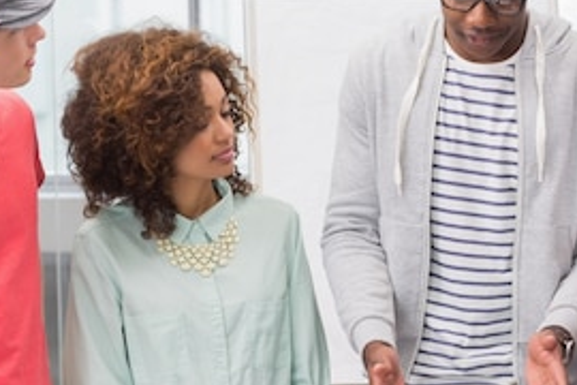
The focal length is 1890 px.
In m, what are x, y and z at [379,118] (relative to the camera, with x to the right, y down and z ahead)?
(0.15, -0.12, 3.10)

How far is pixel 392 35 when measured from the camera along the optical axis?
3.13 meters

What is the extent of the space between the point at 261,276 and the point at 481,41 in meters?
0.51

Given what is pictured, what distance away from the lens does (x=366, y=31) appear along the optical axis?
208 inches

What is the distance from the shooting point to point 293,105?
539 cm

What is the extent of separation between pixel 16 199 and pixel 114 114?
209 mm

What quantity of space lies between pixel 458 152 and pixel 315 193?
7.68ft

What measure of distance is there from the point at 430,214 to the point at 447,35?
11.5 inches

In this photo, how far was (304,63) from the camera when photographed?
17.5ft

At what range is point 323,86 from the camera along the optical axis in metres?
5.34

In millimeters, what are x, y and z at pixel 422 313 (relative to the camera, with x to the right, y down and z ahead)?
(216, 195, 3050)

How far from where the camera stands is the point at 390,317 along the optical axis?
3.01 metres

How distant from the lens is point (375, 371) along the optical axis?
290cm

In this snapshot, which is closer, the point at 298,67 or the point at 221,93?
the point at 221,93

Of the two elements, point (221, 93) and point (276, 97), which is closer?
point (221, 93)

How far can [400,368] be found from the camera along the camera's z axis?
2.97 meters

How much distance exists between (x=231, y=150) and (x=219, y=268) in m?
0.18

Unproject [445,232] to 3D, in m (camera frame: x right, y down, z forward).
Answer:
(0.25, 0.06, 3.05)

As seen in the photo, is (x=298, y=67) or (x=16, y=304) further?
(x=298, y=67)

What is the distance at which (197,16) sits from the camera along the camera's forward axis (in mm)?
6462

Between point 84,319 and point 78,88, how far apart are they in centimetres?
37
